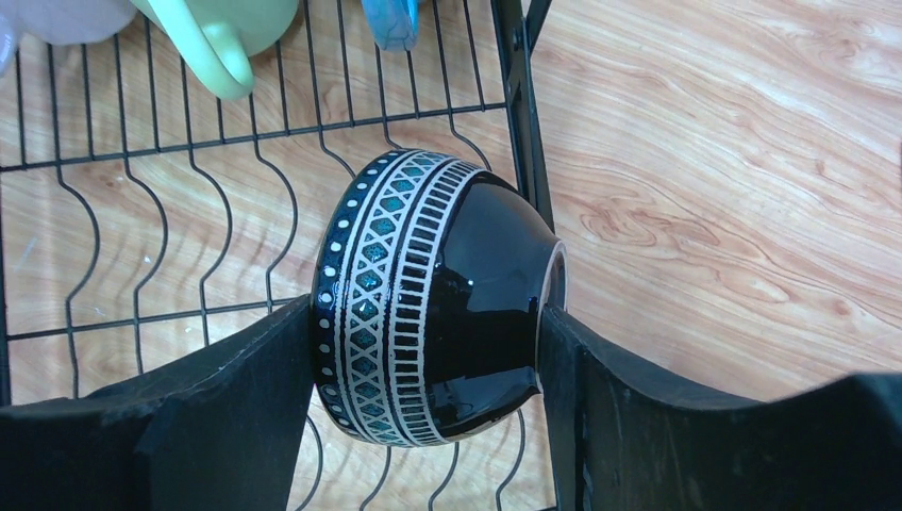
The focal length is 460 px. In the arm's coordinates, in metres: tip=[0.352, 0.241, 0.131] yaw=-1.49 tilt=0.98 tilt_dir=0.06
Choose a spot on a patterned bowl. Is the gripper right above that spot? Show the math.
Patterned bowl: pixel (443, 261)
Going straight down, the gripper lands at: (428, 308)
Error right in the picture ≈ 0.005 m
Error up in the picture ≈ 0.013 m
Picture right, in the arm's axes = (cos(yaw), sin(yaw)) = (cos(-1.49), sin(-1.49)) = (0.081, -0.997)
Picture up, in the arm's axes = (-sin(yaw), cos(yaw)) = (0.997, 0.081)
Move = error right · picture right + error up · picture up = 0.005 · (0.081, -0.997) + 0.013 · (0.997, 0.081) = (0.013, -0.004) m
New position = tip + move = (0.352, 0.241) + (0.013, -0.004) = (0.365, 0.237) m
Length of the move = √(0.013² + (-0.004)²) = 0.014 m
Lined up (within 0.02 m)? 0.014 < 0.02, so yes
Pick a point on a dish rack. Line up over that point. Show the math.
Dish rack: pixel (117, 125)
Going straight down, the gripper lands at: (428, 308)
Error right in the picture ≈ -0.187 m
Error up in the picture ≈ 0.106 m
Picture right, in the arm's axes = (cos(yaw), sin(yaw)) = (cos(-1.49), sin(-1.49)) = (0.081, -0.997)
Picture up, in the arm's axes = (-sin(yaw), cos(yaw)) = (0.997, 0.081)
Move = error right · picture right + error up · picture up = -0.187 · (0.081, -0.997) + 0.106 · (0.997, 0.081) = (0.091, 0.195) m
New position = tip + move = (0.352, 0.241) + (0.091, 0.195) = (0.443, 0.436) m
Length of the move = √(0.091² + 0.195²) = 0.215 m
Lined up before the move (within 0.02 m)? 0.215 ≥ 0.02, so no
